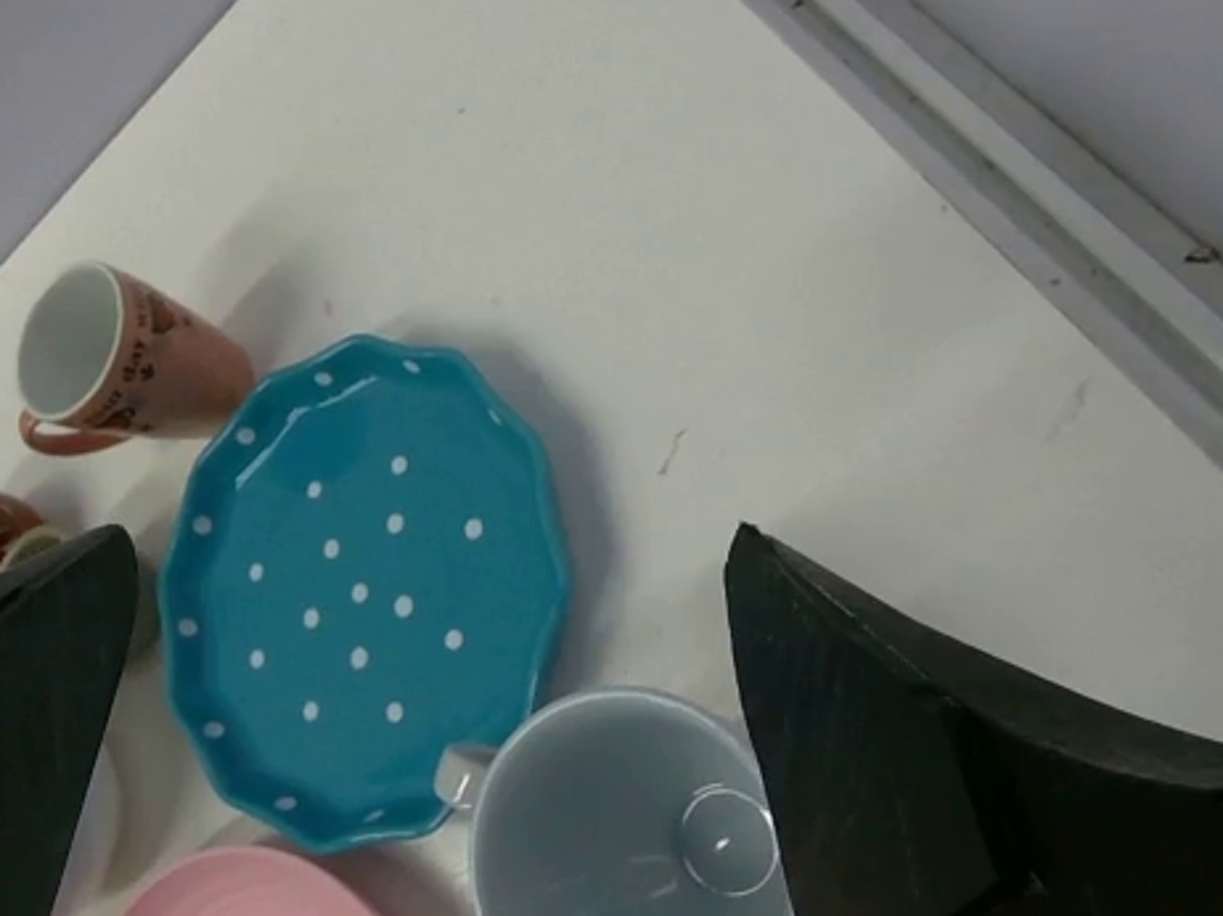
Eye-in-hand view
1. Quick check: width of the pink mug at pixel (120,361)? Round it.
6 cm
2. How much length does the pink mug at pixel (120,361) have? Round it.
10 cm
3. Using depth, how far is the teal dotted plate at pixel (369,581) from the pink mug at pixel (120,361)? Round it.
13 cm
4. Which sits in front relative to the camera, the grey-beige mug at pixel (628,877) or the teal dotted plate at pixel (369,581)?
The grey-beige mug
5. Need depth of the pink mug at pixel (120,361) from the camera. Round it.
41 cm
